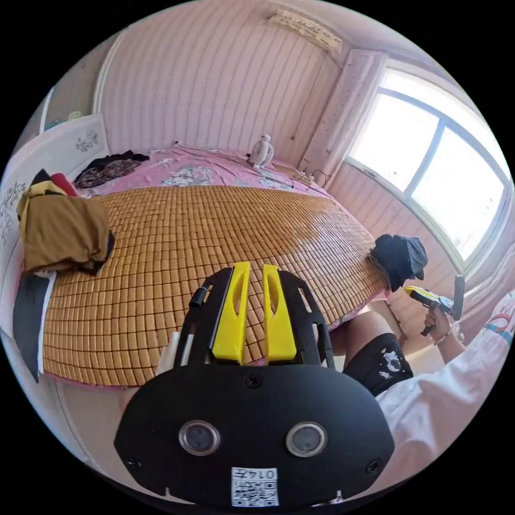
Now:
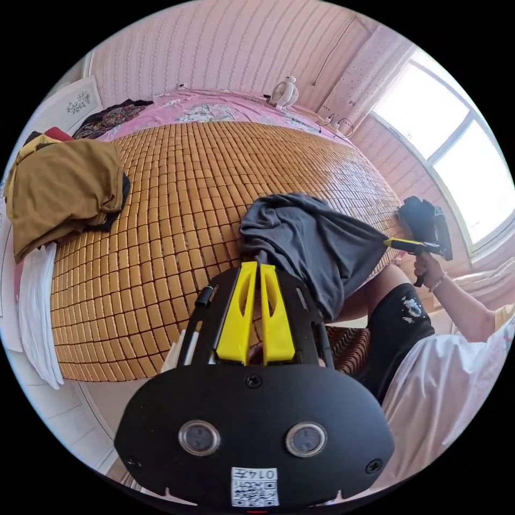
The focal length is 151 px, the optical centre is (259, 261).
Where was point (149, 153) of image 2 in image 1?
[133, 215]
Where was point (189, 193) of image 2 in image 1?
[154, 255]
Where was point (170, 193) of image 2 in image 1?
[141, 253]
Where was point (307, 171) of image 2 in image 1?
[264, 230]
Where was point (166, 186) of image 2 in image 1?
[139, 247]
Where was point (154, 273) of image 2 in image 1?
[119, 314]
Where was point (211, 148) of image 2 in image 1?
[181, 214]
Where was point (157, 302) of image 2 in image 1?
[118, 335]
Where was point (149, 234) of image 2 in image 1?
[121, 284]
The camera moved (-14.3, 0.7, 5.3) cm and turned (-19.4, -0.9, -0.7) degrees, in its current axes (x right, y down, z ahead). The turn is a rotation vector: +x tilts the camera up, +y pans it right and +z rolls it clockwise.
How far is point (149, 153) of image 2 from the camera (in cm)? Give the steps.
In image 1: (133, 215)
Lens distortion: too large to triangulate
Estimated depth ≈ 32.6 cm
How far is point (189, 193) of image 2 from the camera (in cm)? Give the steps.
In image 1: (154, 255)
Lens distortion: too large to triangulate
Estimated depth ≈ 31.0 cm
